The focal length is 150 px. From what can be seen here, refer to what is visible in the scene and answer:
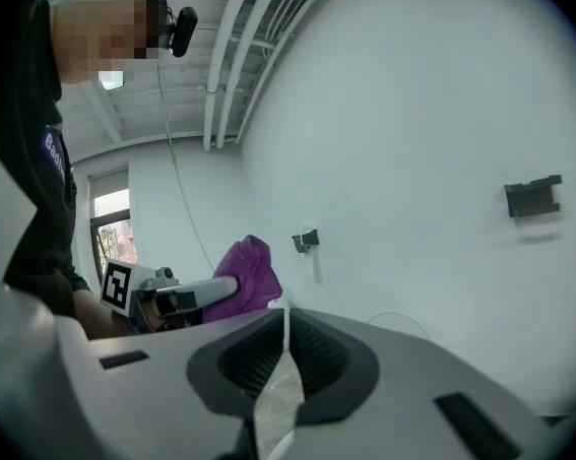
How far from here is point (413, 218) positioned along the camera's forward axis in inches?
19.47

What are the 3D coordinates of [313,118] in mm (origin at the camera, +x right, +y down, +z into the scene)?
(156, -681, 810)

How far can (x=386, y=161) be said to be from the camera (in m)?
0.539

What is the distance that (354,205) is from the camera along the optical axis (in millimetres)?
732

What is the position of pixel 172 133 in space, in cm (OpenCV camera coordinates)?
(-144.3, -122.4, 145.8)

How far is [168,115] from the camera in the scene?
4.270 feet

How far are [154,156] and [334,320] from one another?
2493mm

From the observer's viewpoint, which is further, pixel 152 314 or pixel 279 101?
pixel 279 101

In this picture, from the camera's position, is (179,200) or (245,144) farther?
(245,144)

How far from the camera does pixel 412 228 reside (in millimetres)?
504

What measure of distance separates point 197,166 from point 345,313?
2282 millimetres

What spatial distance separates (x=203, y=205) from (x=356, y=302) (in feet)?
6.121

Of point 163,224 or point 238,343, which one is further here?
point 163,224

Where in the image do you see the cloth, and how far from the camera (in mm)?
(250, 266), 189 mm

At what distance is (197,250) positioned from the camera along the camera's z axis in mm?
1628

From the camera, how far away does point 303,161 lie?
0.991m

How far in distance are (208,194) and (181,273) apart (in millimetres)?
1020

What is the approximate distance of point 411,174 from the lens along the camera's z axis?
0.466 m
